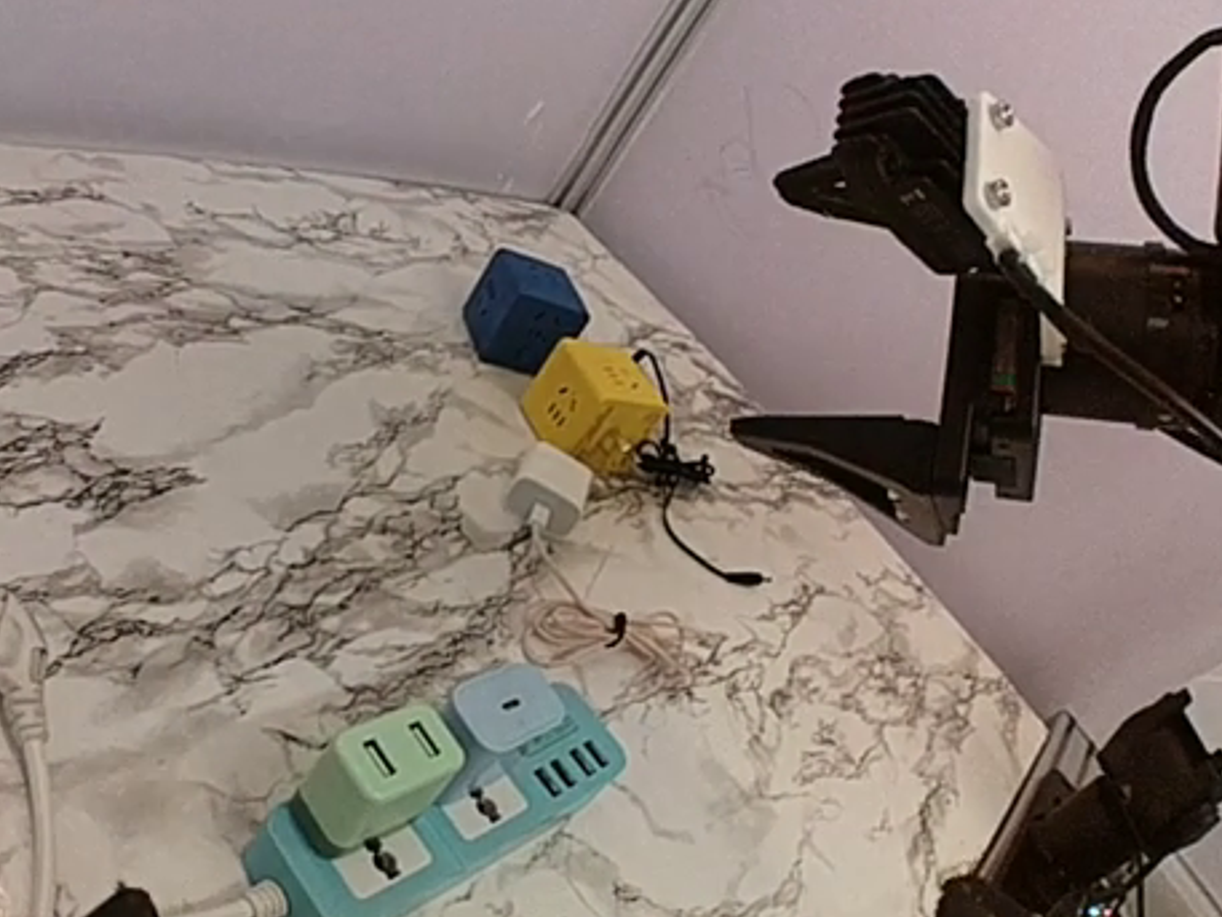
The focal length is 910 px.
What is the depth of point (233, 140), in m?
0.663
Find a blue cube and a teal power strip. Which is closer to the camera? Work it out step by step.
Blue cube: pixel (528, 306), depth: about 58.6 cm
Teal power strip: pixel (367, 888), depth: about 26.4 cm
Comparison: 26.4 < 58.6
Closer to the camera: teal power strip
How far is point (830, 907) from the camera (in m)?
0.397
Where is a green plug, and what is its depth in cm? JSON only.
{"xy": [391, 765], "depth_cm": 25.3}
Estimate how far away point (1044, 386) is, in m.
0.245
